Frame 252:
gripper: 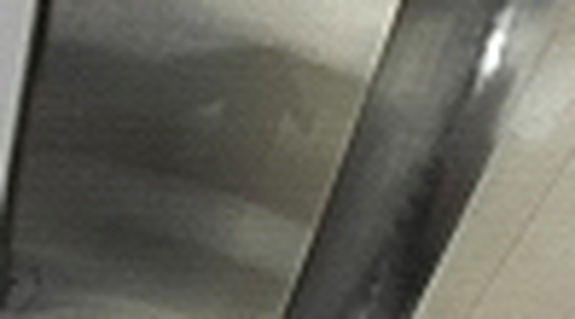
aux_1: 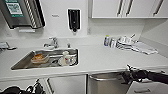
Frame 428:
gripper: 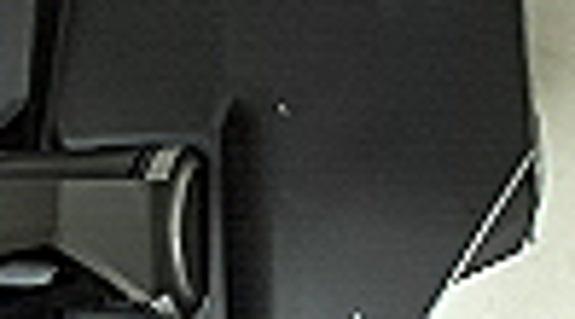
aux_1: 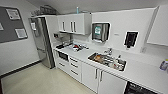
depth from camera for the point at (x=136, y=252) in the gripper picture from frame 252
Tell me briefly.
I'd estimate 176 mm.

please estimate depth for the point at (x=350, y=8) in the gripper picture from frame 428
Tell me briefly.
Estimated at 417 mm.

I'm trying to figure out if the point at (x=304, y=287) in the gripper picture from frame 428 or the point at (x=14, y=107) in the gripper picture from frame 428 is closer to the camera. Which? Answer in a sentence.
Pretty sure it's the point at (x=304, y=287) in the gripper picture from frame 428.

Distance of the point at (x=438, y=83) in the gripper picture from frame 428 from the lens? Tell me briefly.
I'd estimate 401 mm.

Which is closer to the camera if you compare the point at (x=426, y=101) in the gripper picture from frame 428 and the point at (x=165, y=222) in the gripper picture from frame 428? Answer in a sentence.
I'd say the point at (x=165, y=222) in the gripper picture from frame 428.

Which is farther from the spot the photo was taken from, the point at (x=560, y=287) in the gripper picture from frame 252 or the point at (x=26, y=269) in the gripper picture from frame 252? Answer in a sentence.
The point at (x=560, y=287) in the gripper picture from frame 252 lies farther out.

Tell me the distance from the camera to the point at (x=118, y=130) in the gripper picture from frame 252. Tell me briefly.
That's 151 mm.

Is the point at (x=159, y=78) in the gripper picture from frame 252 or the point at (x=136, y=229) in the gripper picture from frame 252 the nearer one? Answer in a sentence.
That would be the point at (x=159, y=78) in the gripper picture from frame 252.

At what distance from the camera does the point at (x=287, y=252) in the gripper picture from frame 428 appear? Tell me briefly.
391 mm.

